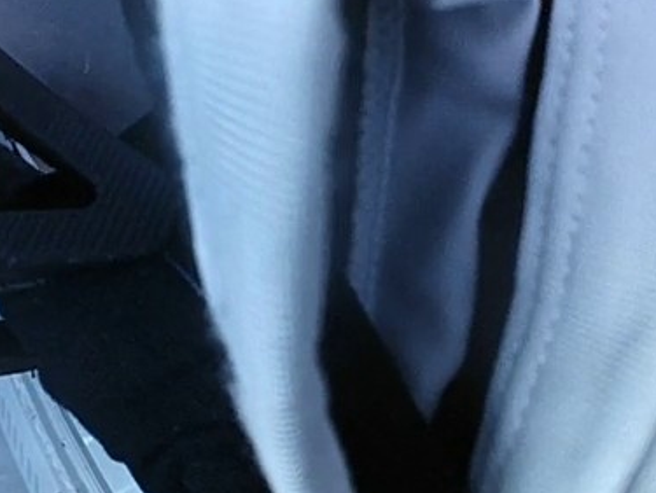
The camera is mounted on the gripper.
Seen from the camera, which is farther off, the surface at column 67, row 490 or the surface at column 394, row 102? surface at column 67, row 490
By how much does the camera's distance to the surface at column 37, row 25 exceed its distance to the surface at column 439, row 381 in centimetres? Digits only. 13.7
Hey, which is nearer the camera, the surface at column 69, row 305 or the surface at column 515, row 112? surface at column 515, row 112
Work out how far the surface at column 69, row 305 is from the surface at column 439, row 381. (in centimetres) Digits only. 5.8
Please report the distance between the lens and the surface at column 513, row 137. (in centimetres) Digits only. 6.7
